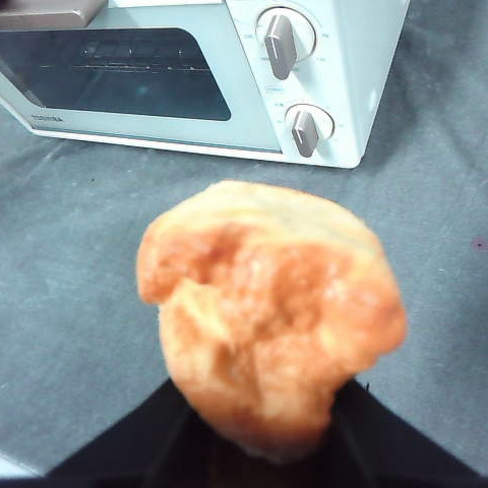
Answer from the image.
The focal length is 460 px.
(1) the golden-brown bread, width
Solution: about 45 mm
